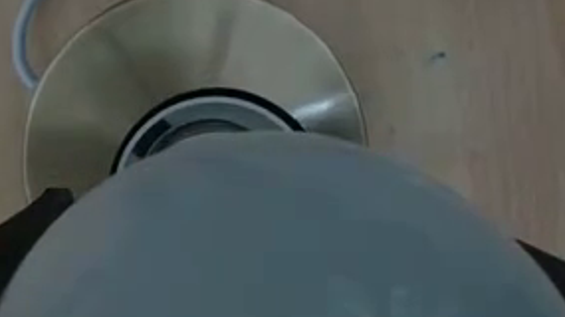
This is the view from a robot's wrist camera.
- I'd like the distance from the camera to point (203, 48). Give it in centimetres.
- Around 17.5 centimetres.
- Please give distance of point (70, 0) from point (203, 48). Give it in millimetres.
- Around 43 millimetres.
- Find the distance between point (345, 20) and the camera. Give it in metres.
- Around 0.195 metres.
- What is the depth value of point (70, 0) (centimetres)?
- Around 17.8 centimetres.
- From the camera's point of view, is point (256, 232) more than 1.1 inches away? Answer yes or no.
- Yes.
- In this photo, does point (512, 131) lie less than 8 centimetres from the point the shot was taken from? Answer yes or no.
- No.
